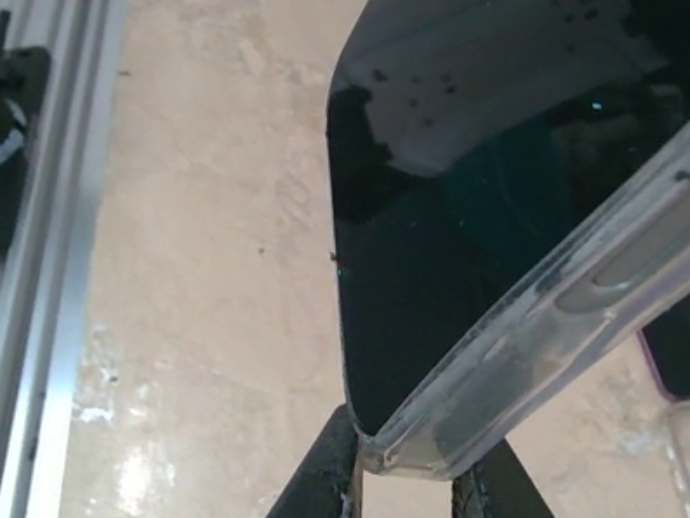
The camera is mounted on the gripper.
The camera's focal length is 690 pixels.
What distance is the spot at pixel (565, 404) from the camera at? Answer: Somewhere near 37 centimeters.
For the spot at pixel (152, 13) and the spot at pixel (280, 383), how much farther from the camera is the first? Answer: It's 20 centimeters deeper.
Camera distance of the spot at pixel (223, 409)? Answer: 39 centimeters or so.
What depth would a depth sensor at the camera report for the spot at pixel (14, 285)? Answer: 46 centimeters from the camera.
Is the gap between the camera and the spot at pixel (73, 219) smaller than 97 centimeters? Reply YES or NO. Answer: YES.
